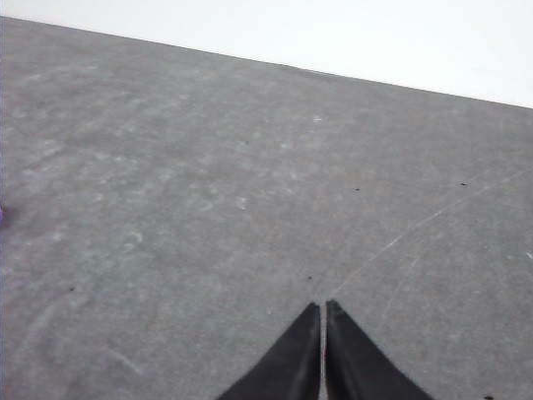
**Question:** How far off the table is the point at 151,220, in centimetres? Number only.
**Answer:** 0.0

